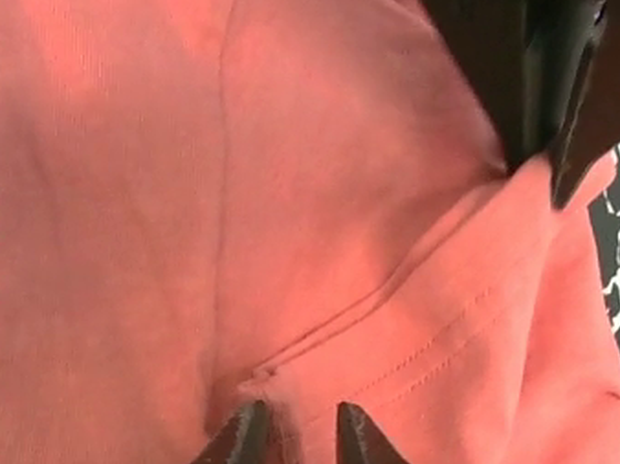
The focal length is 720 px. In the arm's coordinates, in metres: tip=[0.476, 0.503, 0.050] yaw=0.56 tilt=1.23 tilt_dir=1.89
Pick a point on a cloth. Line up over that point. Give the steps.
Cloth: at (134, 158)
Going straight down, the gripper lands at: (254, 430)
Gap right in the picture ~ -0.035 m
Gap up in the picture ~ 0.056 m
Picture right, in the arm's axes = (cos(yaw), sin(yaw)) = (cos(0.56), sin(0.56)) = (0.847, 0.531)
Picture up, in the arm's axes = (-sin(yaw), cos(yaw)) = (-0.531, 0.847)
Move = gap right * picture right + gap up * picture up = -0.035 * (0.847, 0.531) + 0.056 * (-0.531, 0.847) = (-0.059, 0.029) m
New position = tip + move = (0.476, 0.503) + (-0.059, 0.029) = (0.417, 0.532) m
Distance to move = sqrt((-0.059)**2 + 0.029**2) = 0.066 m
Lined up already (within 0.02 m)? 0.066 >= 0.02, so no
